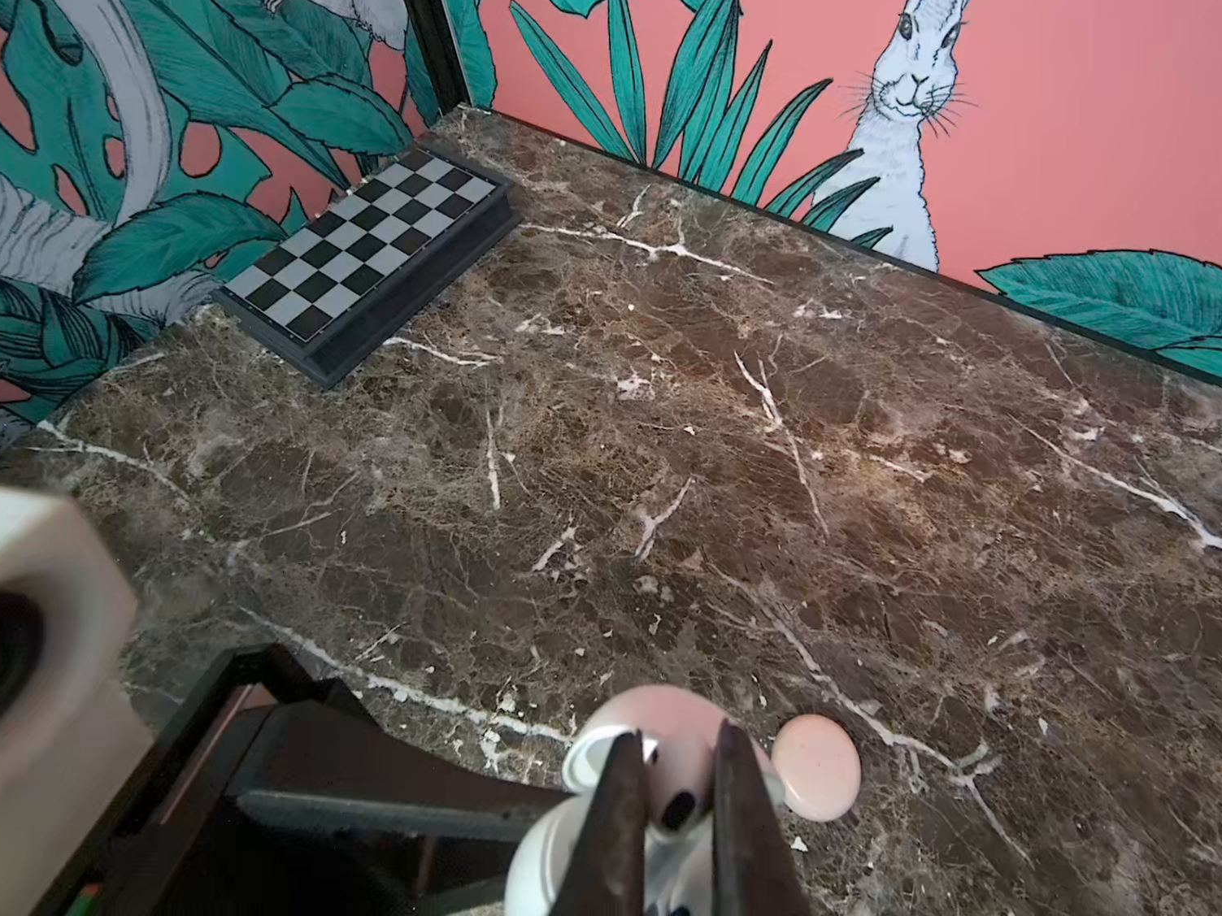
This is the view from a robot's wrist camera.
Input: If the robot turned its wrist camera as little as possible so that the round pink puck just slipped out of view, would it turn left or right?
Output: left
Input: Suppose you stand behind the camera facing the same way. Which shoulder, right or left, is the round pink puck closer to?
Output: right
